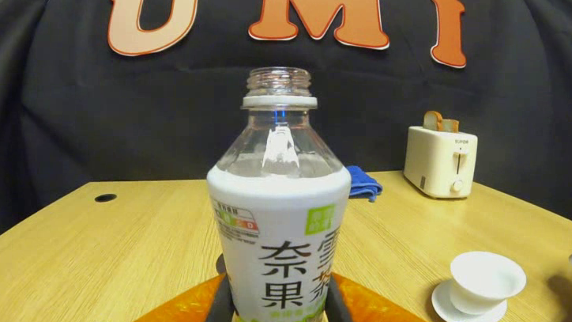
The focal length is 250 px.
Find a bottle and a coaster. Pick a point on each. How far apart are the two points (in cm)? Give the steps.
Bottle: at (279, 178), depth ≈ 8.1 cm
Coaster: at (447, 316), depth ≈ 15.1 cm
Gap in the image plane ≈ 20.7 cm
Depth gap = 15.1 - 8.1 = 7.0 cm
Straight-line distance = √(gap in the image plane² + depth gap²) = √(20.7² + 7.0²) = 21.9 cm
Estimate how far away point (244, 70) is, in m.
0.55
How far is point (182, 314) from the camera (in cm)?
9.2
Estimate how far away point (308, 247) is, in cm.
8.8
